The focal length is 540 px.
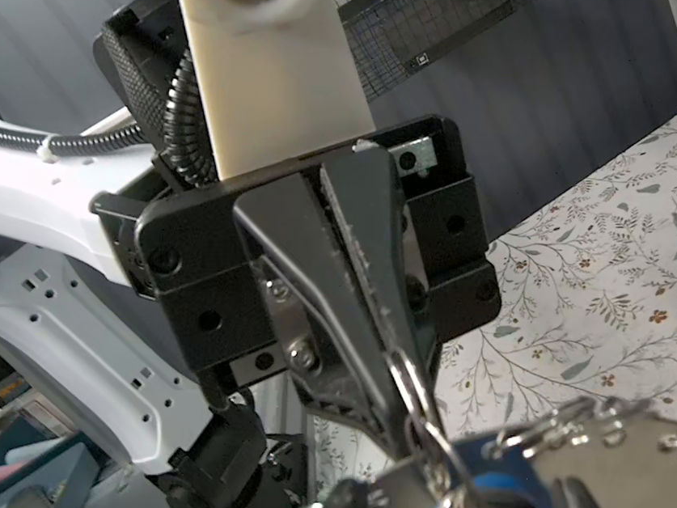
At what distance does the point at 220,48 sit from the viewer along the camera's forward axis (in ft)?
0.491

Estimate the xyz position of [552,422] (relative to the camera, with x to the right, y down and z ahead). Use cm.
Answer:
(4.2, 3.1, 10.2)

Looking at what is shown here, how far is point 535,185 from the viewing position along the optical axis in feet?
2.609

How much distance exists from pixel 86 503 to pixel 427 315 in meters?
0.848

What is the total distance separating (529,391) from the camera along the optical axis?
1.669 ft

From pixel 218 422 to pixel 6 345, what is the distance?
0.548ft

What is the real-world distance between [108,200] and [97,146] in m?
0.056

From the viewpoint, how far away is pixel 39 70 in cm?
71.3

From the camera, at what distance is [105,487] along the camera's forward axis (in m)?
0.877

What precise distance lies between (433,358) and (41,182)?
0.941ft

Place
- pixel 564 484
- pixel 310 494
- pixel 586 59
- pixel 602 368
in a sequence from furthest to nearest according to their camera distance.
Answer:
1. pixel 586 59
2. pixel 310 494
3. pixel 602 368
4. pixel 564 484

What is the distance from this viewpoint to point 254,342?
0.595 ft

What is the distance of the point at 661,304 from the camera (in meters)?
0.477

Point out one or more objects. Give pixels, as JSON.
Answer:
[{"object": "small silver split ring", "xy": [417, 403]}]

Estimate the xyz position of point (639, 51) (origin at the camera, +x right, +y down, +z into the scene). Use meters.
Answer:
(0.452, -0.286, 0.725)

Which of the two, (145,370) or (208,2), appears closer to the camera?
(208,2)

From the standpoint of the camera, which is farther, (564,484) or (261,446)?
(261,446)

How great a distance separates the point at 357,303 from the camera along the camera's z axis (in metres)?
0.118
